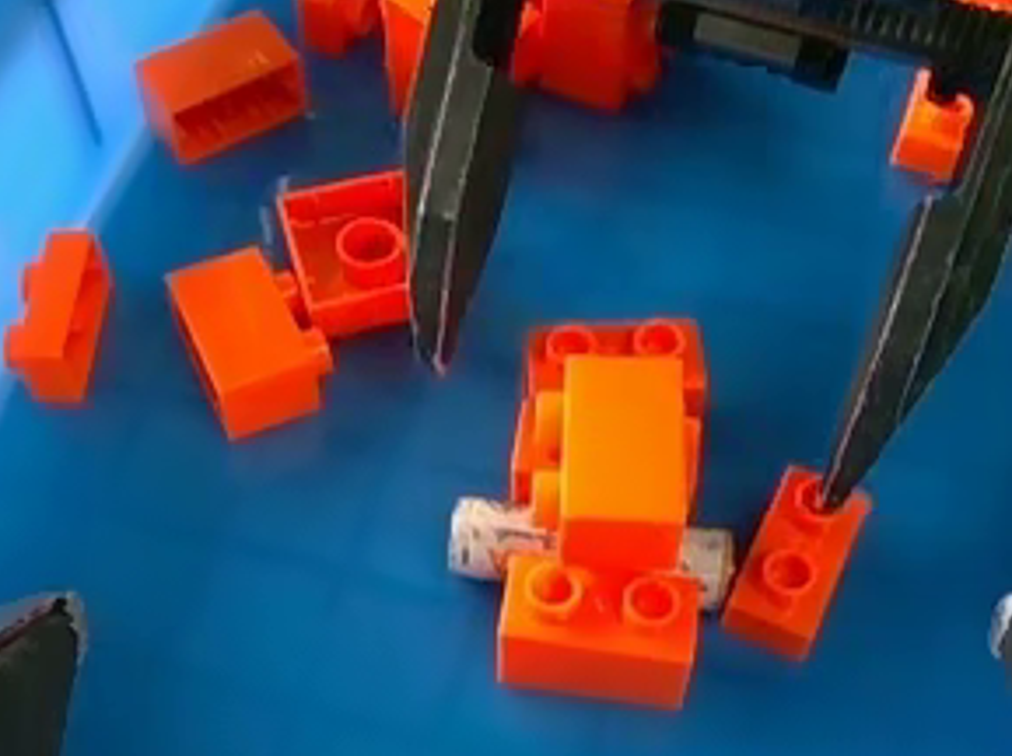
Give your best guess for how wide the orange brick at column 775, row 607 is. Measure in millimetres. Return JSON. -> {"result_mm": 15}
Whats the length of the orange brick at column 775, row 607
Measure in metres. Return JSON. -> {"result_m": 0.025}
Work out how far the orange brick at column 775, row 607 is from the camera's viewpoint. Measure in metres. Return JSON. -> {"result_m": 0.220}
